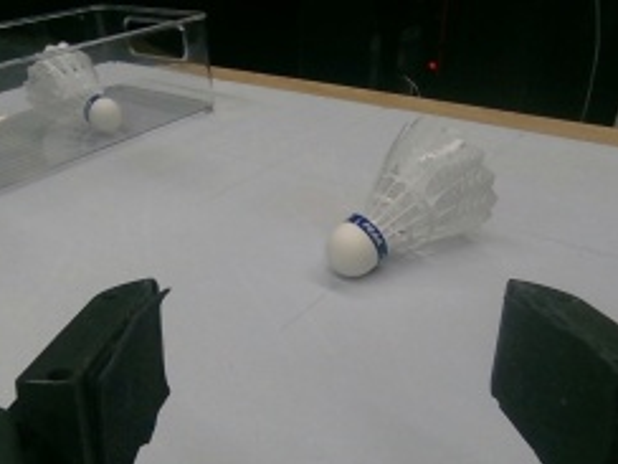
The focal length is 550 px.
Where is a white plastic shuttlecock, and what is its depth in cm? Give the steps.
Pixel: (64, 92)
Edge pixels: (29, 69), (108, 96)
Apparent size = √((108 - 29)² + (96 - 69)²) = 83 px
Real size ≈ 5.9 cm
Distance = focal length · real size / apparent size = 550 · 5.9 / 83 = 39.1 cm
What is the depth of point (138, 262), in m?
0.285
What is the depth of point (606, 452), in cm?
7.3
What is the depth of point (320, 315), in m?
0.240
